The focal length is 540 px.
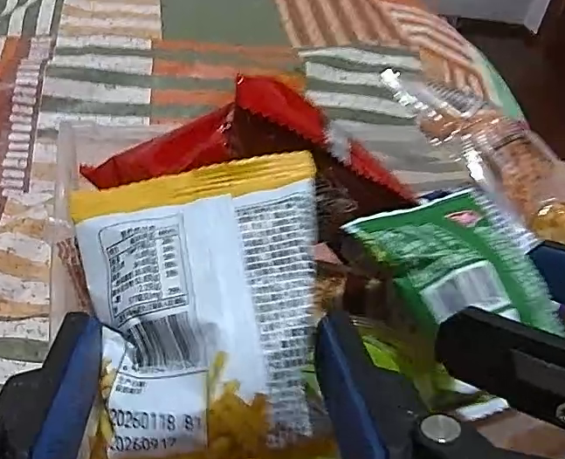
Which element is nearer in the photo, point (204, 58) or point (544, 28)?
point (204, 58)

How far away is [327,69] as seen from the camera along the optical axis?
1.380 feet

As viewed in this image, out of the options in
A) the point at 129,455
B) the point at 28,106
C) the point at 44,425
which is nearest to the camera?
the point at 44,425

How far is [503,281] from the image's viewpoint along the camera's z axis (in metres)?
0.150

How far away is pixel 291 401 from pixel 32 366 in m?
0.139

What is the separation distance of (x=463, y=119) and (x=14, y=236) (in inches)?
8.60

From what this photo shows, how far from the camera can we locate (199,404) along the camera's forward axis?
0.116m

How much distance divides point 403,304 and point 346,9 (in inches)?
16.50

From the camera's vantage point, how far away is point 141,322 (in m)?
0.117

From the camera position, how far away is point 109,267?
0.408ft

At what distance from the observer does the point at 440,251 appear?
0.154 m

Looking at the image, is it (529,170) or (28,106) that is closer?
(529,170)

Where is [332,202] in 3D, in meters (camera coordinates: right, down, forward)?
(0.016, -0.008, 0.169)

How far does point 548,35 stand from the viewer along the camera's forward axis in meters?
2.093

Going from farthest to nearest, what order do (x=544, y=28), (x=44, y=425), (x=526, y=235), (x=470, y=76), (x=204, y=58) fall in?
(x=544, y=28), (x=470, y=76), (x=204, y=58), (x=526, y=235), (x=44, y=425)

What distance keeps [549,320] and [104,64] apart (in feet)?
1.072

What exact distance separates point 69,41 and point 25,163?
0.392 ft

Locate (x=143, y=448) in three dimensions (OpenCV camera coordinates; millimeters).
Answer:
(-30, 51, 113)

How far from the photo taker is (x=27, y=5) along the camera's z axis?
1.263 feet

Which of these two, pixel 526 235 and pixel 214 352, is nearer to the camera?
pixel 214 352

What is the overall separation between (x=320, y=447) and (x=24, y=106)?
299mm

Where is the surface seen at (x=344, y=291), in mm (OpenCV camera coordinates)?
(22, 22, 190)

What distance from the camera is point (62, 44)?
0.366 meters
